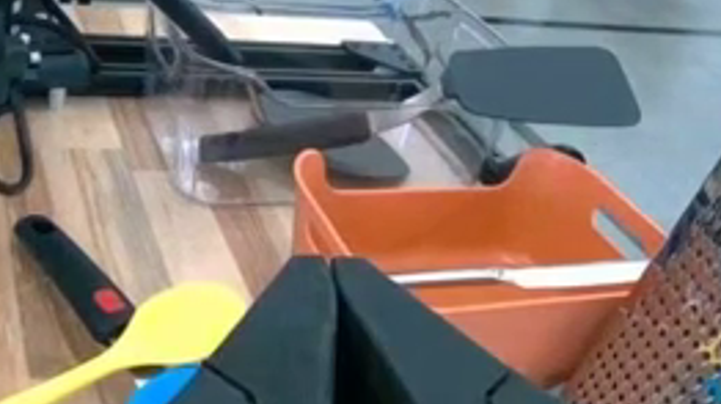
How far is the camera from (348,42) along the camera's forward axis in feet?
2.732

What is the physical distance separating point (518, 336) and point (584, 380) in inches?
1.48

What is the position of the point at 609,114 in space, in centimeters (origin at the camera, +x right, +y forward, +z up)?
(15.6, 59.2, 5.7)

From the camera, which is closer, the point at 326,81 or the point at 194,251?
the point at 194,251

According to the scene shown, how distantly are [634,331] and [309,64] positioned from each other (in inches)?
16.88

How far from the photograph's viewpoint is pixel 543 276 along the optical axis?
20.22 inches

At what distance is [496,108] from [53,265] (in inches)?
11.46

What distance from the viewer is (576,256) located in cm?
58.1

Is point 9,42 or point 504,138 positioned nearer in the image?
point 9,42

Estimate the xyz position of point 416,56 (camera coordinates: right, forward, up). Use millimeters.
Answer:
(49, 823, 134)

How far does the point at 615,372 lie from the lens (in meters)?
0.438

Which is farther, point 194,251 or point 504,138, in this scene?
point 504,138

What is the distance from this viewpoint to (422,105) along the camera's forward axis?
608 millimetres

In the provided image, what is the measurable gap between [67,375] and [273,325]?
34.4cm

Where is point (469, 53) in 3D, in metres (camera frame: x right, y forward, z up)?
(0.071, 0.605, 0.100)

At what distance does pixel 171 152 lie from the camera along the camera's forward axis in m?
0.623

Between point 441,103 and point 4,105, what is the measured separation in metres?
0.286

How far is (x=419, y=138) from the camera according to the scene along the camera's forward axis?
722 millimetres

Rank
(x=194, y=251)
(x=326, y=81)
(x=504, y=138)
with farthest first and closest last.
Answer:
(x=326, y=81) > (x=504, y=138) > (x=194, y=251)

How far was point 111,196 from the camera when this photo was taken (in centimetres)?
56.5

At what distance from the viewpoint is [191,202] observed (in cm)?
58.4

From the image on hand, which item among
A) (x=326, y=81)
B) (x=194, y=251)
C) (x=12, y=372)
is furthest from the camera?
(x=326, y=81)
